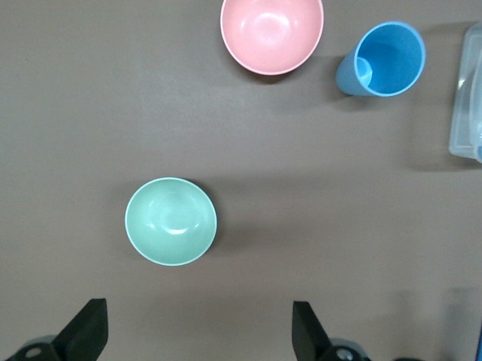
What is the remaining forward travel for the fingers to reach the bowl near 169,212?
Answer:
0.351 m.
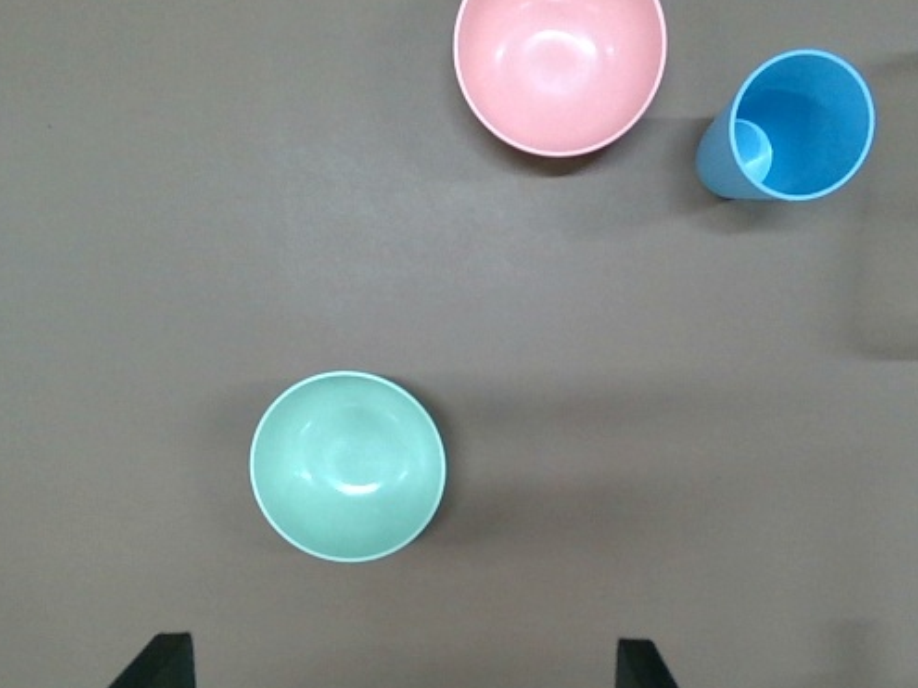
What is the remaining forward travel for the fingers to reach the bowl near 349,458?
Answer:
0.382 m.
